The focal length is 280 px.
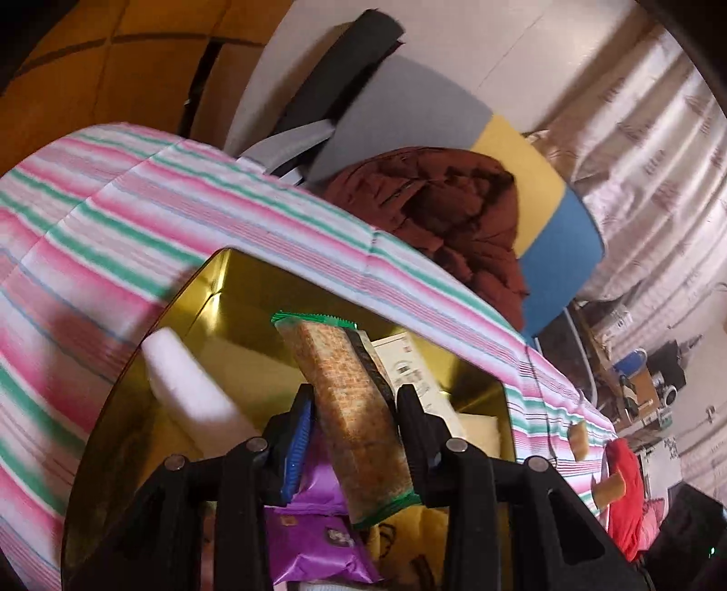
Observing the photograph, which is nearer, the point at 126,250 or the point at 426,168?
the point at 126,250

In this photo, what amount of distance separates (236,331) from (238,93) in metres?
1.159

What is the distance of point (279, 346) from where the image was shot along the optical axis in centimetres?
20.6

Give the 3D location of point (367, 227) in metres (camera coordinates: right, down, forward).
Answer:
(0.014, -0.126, 0.378)

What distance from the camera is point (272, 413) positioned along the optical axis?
0.174 m

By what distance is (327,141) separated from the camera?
713 mm

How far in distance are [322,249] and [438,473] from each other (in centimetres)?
27.1

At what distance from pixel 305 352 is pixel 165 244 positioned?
0.187 metres

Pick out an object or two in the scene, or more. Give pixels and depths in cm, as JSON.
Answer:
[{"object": "green-edged cracker packet", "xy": [350, 409], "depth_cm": 10.5}, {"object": "gold container", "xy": [214, 277], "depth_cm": 17.5}]

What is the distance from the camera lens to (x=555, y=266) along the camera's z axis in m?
0.856

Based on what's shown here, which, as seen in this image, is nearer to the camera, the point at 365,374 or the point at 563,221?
the point at 365,374

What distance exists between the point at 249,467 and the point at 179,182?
325 millimetres

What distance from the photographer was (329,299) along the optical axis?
0.197m

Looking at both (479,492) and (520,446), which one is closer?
(479,492)

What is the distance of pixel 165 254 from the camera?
0.196 meters

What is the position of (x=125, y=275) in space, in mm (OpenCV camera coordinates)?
(-185, -34, 164)

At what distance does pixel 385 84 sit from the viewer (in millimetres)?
612

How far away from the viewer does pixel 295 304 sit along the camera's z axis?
0.200 m
